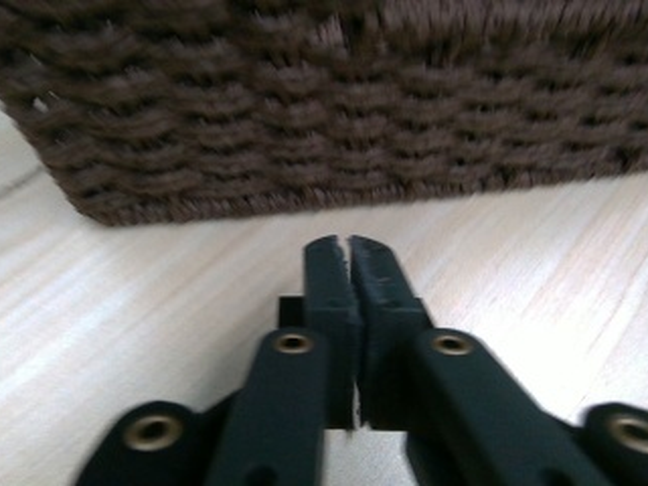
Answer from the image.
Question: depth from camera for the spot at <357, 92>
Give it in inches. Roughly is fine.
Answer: 5 in.

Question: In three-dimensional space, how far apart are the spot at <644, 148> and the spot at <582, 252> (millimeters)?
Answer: 48 mm.

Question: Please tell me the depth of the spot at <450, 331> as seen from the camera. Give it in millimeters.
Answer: 75 mm.

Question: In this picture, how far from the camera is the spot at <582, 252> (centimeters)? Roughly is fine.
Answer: 17 cm.

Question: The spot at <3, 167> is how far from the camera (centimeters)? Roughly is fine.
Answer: 17 cm.

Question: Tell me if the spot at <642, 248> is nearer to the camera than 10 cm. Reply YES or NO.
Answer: NO.

